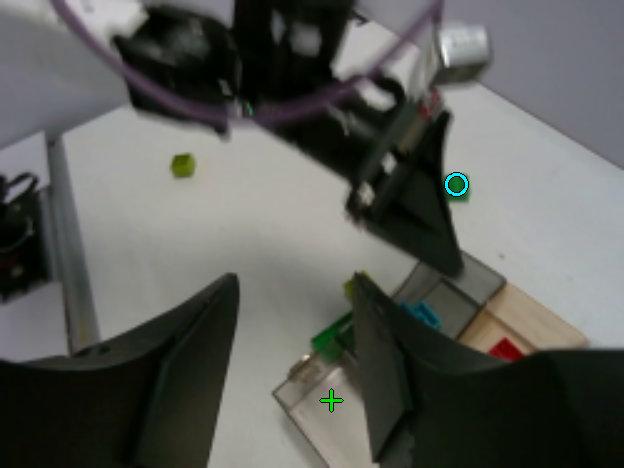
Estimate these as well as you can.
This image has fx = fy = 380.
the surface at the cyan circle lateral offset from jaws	Right: 8 inches
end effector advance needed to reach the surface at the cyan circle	12 inches
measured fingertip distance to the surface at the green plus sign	11 inches
